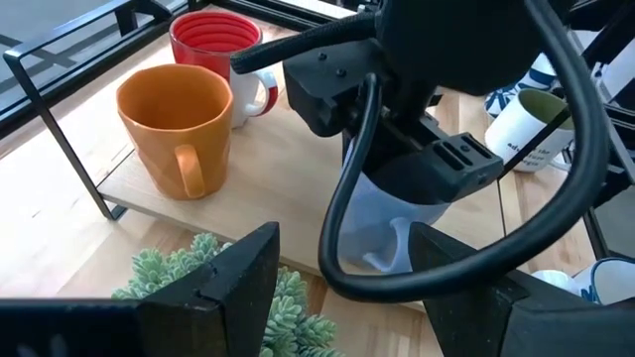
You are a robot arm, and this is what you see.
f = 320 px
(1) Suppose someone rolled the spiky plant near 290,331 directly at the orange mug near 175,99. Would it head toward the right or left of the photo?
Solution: Left.
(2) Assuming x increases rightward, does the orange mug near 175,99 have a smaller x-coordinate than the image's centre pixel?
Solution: Yes.
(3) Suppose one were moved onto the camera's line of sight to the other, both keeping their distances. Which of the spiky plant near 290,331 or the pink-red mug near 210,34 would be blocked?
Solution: The pink-red mug.
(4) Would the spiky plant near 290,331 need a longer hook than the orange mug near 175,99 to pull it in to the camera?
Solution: No.
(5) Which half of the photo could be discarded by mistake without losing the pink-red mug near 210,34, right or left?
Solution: Right.
